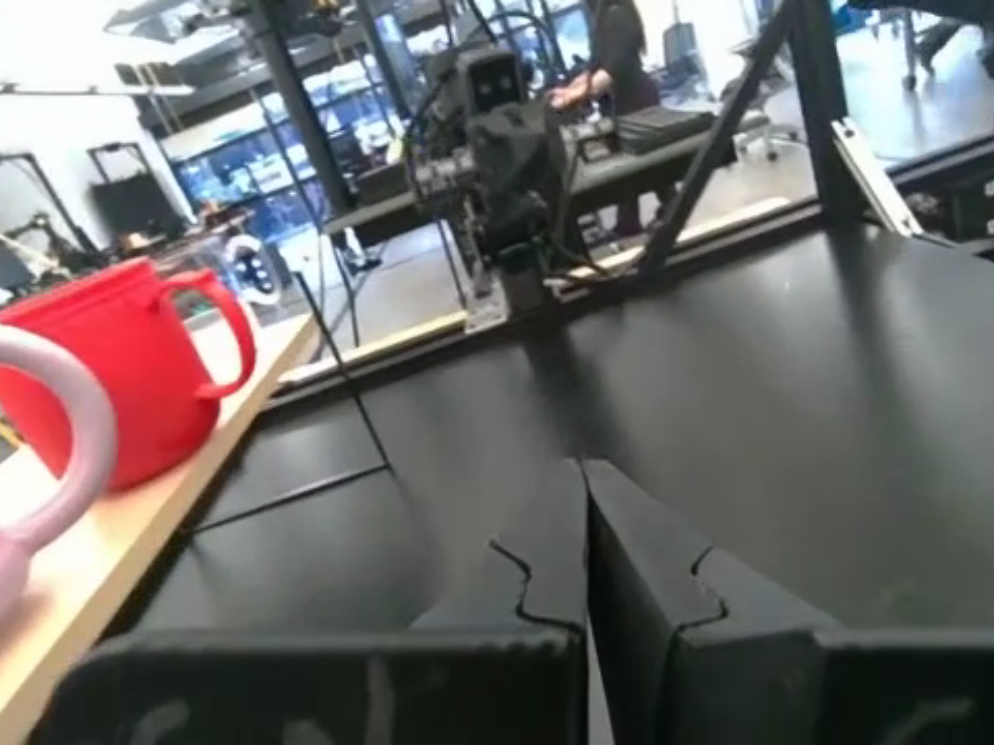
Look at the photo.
For the fingertips to be even with the handle at [199, 280], the arm must advance 19.9 cm.
Taken left-right from the claw, the handle at [199, 280] is located 15.5 cm left.
Right now, the red mug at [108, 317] is 26.5 cm from the gripper tips.
